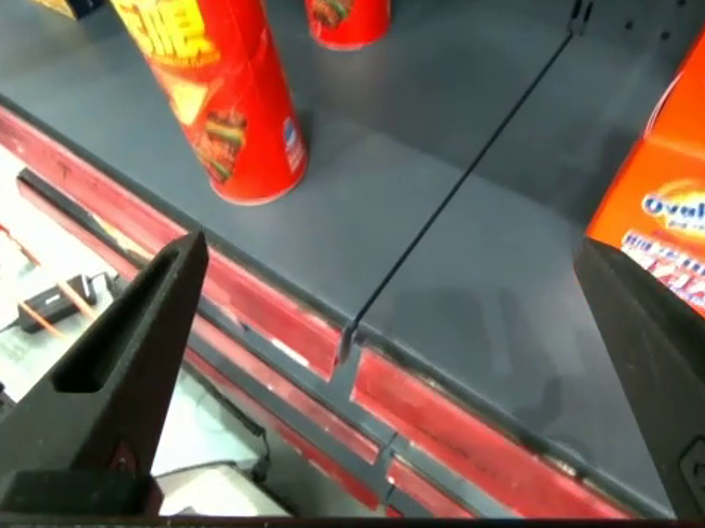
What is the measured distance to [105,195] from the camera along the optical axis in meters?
0.356

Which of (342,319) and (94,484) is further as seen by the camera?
(342,319)

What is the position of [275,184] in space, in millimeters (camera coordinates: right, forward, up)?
(-48, 306, 51)

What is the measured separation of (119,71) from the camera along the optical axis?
413 mm

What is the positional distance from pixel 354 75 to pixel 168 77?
0.181 m

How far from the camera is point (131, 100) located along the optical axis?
1.285 feet

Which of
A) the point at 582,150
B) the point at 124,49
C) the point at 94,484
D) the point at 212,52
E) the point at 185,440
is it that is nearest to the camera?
the point at 94,484

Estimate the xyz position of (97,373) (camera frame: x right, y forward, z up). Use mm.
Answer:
(-44, 84, -19)

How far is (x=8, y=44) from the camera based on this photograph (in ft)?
1.480

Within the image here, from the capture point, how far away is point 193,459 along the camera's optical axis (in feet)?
3.487

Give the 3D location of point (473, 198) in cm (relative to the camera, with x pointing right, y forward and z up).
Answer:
(7.7, 30.6, 4.2)

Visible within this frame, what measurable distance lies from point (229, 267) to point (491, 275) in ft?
0.515

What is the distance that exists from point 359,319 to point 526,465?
0.368ft

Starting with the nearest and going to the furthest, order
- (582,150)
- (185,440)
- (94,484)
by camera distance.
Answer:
(94,484) < (582,150) < (185,440)

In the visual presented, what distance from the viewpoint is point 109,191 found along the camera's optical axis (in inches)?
13.66

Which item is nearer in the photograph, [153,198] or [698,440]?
[698,440]

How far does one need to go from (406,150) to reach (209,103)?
0.141m

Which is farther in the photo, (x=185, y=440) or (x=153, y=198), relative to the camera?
(x=185, y=440)

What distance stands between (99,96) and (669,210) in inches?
16.21

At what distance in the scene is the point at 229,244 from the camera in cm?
30.7

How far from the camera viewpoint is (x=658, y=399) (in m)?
0.087

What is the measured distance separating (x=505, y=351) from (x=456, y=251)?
66 millimetres

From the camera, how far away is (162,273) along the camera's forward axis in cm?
10.4
